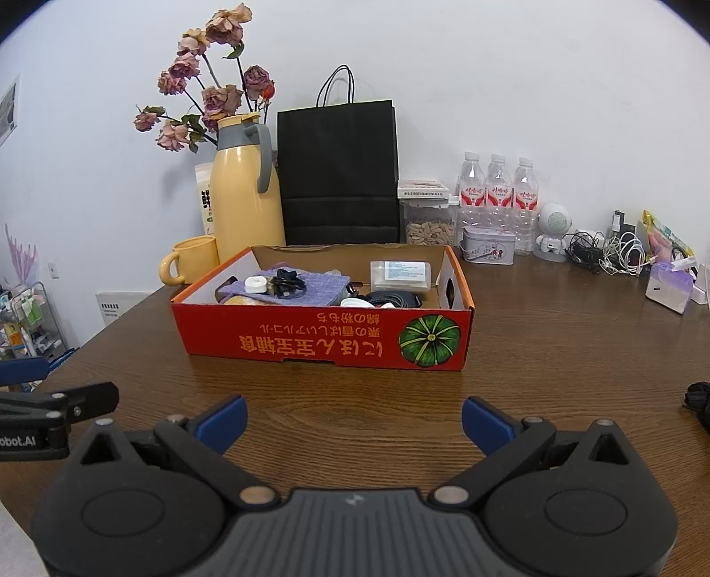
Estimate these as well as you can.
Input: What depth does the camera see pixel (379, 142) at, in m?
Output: 0.580 m
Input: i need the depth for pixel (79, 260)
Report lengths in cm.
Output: 102.7 cm
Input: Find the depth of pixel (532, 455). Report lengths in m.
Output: 0.068 m
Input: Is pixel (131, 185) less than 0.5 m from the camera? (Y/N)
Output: N
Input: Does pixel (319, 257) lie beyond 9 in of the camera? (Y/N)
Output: Y
